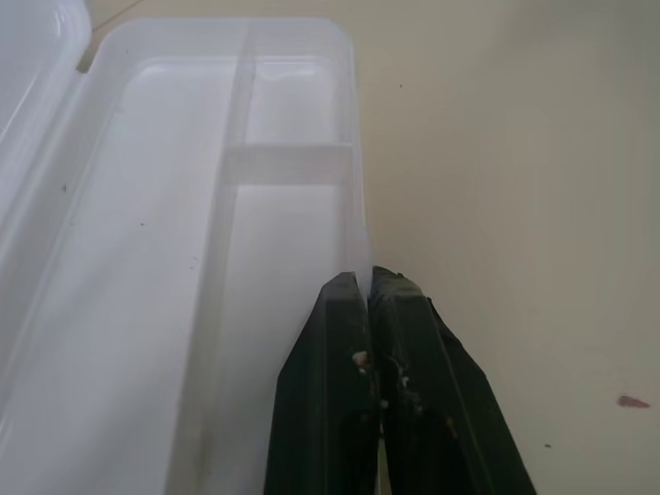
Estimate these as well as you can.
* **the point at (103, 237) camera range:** 0.121m
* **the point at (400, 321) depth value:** 0.072m
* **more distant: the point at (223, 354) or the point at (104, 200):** The point at (104, 200)
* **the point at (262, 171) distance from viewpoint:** 0.132m
